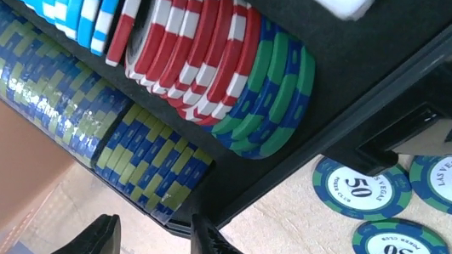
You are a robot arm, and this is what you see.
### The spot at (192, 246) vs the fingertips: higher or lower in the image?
lower

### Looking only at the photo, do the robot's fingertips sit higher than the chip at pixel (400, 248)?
yes

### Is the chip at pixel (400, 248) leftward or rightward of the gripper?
right

